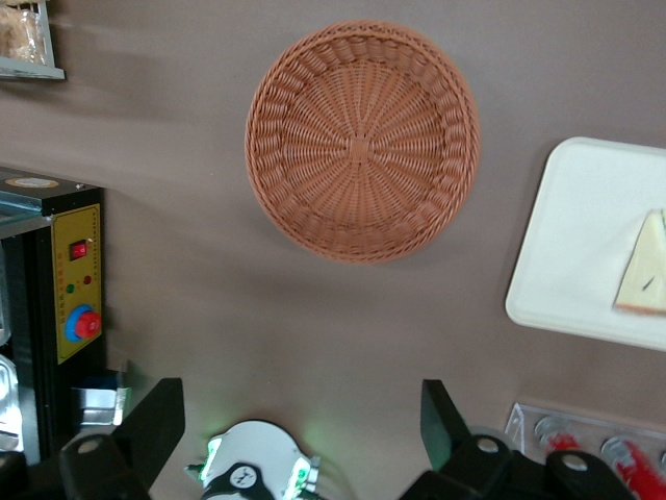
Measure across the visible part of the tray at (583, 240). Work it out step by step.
True size: about 27.2 cm
Edges: (583, 335), (615, 143)
Apparent size = sqrt((615 - 583)^2 + (335 - 143)^2) = 195 px
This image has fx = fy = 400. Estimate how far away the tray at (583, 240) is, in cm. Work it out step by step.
Depth = focal length * true size / apparent size = 400 * 27.2 / 195 = 55.8 cm
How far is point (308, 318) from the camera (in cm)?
64.3
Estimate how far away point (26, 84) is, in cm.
58.9
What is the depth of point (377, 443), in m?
0.699
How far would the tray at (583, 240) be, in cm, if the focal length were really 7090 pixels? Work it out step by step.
Depth = focal length * true size / apparent size = 7090 * 27.2 / 195 = 989.0 cm
